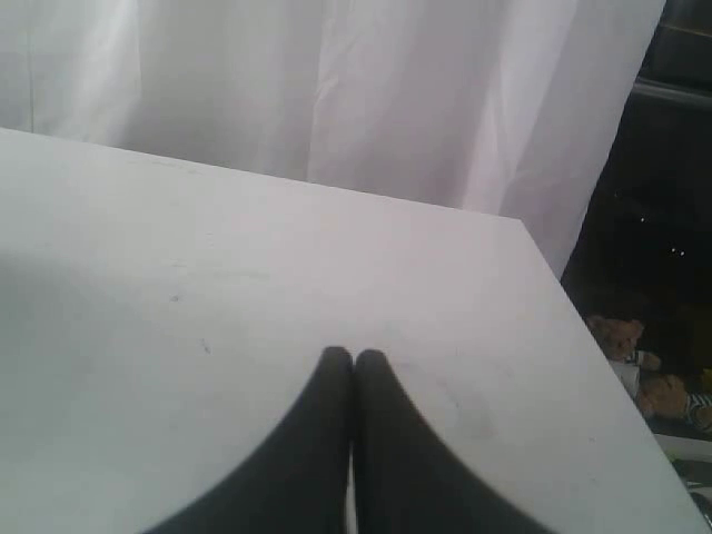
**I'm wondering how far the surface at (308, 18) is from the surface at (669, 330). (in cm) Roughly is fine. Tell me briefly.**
Measured point to point, the surface at (669, 330) and the surface at (308, 18) are 144cm apart.

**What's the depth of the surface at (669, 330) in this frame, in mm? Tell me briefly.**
In this image, the depth of the surface at (669, 330) is roughly 1615mm.

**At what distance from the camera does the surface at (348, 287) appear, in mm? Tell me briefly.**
The depth of the surface at (348, 287) is 522mm.

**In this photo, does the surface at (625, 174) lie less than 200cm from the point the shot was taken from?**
yes

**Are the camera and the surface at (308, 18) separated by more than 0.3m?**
yes

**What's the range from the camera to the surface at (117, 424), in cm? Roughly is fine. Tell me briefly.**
From the viewpoint of this photo, the surface at (117, 424) is 34cm away.

